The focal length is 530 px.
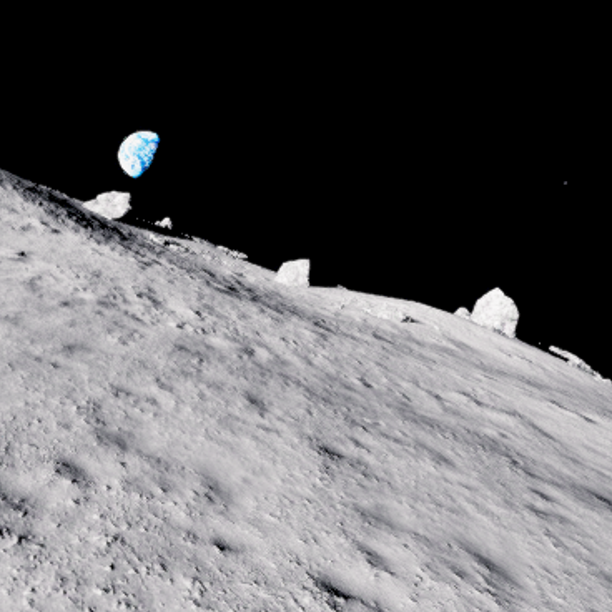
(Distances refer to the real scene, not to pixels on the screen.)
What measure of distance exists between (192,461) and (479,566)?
449cm

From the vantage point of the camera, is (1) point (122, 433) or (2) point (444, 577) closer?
(2) point (444, 577)

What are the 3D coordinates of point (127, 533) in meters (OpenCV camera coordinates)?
(-1.98, 2.55, 5.75)

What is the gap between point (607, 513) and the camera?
10721mm

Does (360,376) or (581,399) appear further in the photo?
(581,399)

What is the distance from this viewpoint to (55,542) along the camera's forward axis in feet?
17.3

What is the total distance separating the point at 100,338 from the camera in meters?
12.8

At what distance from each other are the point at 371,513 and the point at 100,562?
4.17 metres

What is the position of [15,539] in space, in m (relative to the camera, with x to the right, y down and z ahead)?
(-2.87, 2.34, 5.16)

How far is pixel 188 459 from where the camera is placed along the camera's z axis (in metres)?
7.96

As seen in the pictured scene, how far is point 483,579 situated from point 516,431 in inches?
371

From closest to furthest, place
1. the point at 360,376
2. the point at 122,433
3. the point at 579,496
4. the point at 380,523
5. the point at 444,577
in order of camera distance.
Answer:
the point at 444,577
the point at 380,523
the point at 122,433
the point at 579,496
the point at 360,376

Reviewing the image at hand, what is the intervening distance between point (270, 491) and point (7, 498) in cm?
341

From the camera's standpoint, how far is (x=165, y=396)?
10.3 m

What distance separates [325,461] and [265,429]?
1.39 m

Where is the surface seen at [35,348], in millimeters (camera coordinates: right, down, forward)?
(-5417, 921, 10838)

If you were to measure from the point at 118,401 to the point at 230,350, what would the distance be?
606 cm

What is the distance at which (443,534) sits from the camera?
785cm

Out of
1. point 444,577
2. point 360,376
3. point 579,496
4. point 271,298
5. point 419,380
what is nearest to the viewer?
point 444,577

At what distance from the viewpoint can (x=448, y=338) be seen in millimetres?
32092

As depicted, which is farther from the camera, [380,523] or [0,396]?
[0,396]

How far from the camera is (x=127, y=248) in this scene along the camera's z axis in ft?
101

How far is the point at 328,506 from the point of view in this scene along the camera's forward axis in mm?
7730
